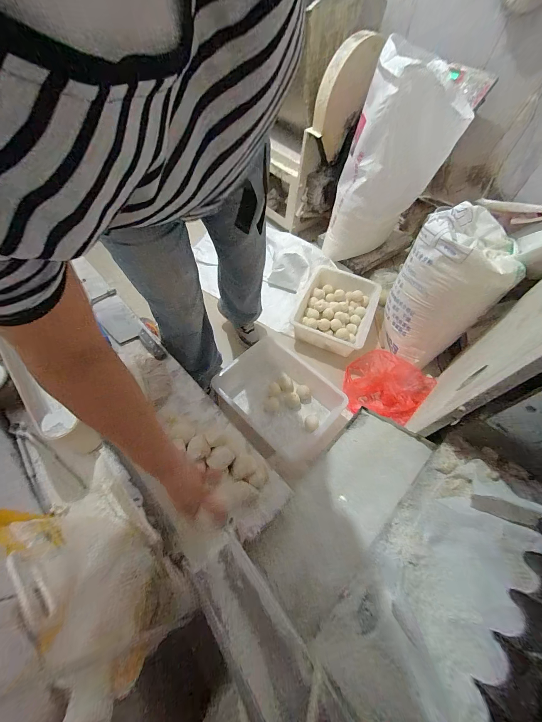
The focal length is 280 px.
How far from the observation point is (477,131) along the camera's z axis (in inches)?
46.21

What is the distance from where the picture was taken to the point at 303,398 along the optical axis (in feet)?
3.625

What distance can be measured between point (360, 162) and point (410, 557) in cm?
130.2

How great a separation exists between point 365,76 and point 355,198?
0.467 meters

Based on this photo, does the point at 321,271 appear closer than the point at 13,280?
No

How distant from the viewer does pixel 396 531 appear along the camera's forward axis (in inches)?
21.04

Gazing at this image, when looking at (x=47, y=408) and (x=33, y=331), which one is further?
(x=47, y=408)

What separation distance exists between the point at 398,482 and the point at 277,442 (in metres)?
0.422

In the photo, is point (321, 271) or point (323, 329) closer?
point (323, 329)

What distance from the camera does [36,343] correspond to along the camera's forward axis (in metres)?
0.326

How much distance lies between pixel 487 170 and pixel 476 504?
56.07 inches

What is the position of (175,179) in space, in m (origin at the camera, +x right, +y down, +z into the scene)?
(-0.081, -0.153, 0.234)

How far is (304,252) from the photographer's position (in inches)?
52.91

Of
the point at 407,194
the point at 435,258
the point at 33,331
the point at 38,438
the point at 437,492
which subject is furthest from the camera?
the point at 407,194

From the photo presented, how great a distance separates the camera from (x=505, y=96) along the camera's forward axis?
41.31 inches

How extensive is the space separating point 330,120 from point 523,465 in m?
1.386

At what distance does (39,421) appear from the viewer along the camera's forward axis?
56.0 centimetres

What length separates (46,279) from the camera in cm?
22.3

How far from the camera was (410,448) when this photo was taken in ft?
2.256

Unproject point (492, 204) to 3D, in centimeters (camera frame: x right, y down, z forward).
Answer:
(75.4, -53.2, 94.1)

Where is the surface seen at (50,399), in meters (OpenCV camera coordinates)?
(-0.461, 0.079, 0.578)

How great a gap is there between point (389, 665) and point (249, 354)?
932mm

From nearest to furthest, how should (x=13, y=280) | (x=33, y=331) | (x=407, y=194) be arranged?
(x=13, y=280), (x=33, y=331), (x=407, y=194)
